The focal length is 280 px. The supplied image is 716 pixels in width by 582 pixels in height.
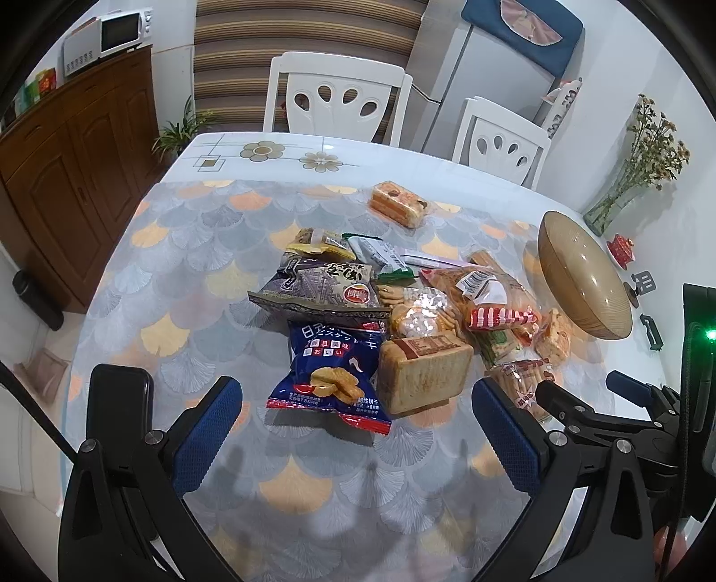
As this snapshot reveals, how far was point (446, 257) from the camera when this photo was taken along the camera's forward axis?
1.143 ft

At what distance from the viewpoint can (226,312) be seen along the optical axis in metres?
0.249

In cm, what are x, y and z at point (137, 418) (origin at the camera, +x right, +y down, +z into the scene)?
(-18.8, 10.3, 16.5)

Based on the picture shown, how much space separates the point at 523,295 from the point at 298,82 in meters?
0.670

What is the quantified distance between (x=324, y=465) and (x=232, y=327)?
0.151 meters

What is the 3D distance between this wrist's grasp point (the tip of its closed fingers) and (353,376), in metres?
0.087

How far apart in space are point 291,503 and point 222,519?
0.062 m

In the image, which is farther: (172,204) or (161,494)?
(172,204)

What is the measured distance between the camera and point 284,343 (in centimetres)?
24.7

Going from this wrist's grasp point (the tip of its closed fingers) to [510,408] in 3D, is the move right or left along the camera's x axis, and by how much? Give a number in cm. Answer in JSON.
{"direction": "right", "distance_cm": 5.8}

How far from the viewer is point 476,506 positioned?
7.43 inches

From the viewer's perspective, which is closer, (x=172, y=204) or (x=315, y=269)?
(x=315, y=269)

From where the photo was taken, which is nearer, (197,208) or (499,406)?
(499,406)

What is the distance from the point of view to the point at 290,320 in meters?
0.249

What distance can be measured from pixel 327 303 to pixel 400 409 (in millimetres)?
109

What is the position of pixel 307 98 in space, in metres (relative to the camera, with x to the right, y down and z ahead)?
(-0.119, -0.514, 0.552)

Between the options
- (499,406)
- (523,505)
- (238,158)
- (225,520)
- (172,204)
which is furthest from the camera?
(238,158)

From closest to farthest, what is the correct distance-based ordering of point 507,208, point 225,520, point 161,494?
1. point 161,494
2. point 225,520
3. point 507,208

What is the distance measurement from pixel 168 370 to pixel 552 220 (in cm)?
60.7

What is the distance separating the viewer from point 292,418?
213mm

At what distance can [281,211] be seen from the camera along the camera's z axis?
0.336 metres

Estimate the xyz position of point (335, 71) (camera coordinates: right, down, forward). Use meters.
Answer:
(-0.047, -0.561, 0.497)

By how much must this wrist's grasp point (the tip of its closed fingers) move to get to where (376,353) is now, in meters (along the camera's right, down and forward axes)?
(0.020, 0.012, 0.113)

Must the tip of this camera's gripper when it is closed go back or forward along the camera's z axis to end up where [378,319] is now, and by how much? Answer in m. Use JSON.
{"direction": "forward", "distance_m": 0.101}

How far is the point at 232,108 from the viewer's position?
1252 millimetres

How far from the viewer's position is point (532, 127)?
0.584 meters

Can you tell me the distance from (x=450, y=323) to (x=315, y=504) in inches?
8.11
